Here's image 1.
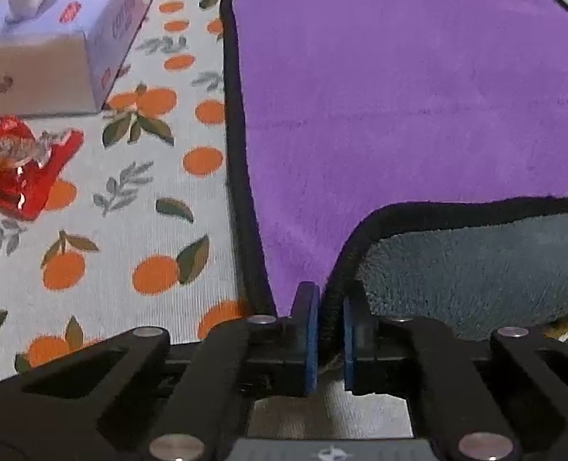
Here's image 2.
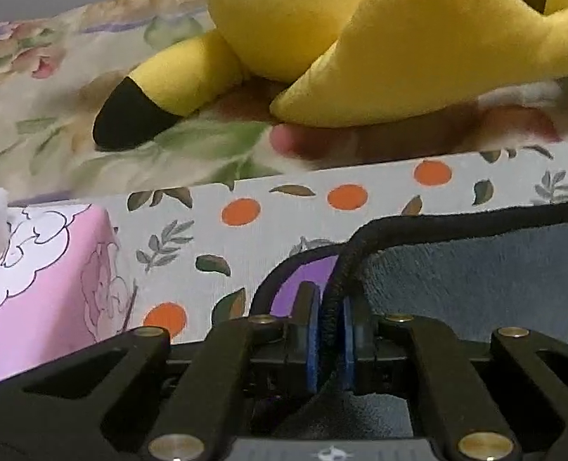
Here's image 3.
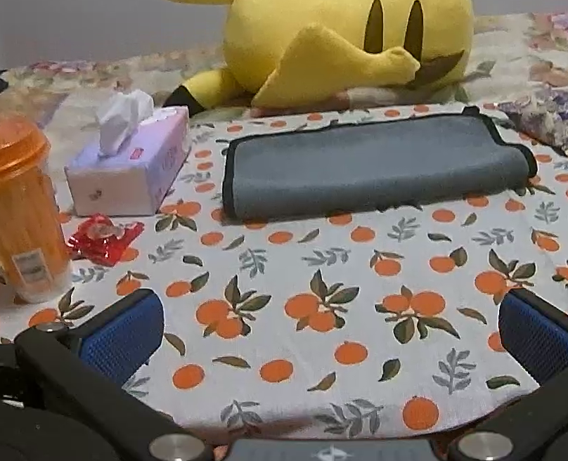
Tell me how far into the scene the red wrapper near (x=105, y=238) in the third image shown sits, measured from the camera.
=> 45.2 cm.
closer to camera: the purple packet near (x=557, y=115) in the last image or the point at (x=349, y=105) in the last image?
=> The purple packet near (x=557, y=115) in the last image.
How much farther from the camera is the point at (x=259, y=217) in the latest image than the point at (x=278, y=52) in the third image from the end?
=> 15.9 cm.
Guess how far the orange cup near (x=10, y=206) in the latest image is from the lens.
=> 35.1 cm.
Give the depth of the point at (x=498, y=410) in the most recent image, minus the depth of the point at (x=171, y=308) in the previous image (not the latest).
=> 4.0 cm.
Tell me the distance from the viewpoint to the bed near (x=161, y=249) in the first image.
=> 22.6 cm.
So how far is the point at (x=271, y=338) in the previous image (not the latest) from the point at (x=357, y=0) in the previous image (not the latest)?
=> 24.0 cm.
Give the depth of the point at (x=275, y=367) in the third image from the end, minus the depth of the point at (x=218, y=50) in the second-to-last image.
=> -29.3 cm.
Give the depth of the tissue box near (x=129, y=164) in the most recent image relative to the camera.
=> 47.9 cm.
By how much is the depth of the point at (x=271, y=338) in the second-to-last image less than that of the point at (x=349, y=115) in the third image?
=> 56.3 cm.
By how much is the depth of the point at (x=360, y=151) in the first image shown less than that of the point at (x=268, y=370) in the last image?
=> 6.7 cm.
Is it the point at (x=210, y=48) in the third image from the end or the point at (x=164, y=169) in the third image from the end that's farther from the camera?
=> The point at (x=210, y=48) in the third image from the end.
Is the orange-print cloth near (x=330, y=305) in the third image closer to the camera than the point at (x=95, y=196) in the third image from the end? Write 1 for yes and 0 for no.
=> 0
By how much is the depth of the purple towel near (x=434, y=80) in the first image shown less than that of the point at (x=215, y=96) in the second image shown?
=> 10.6 cm.
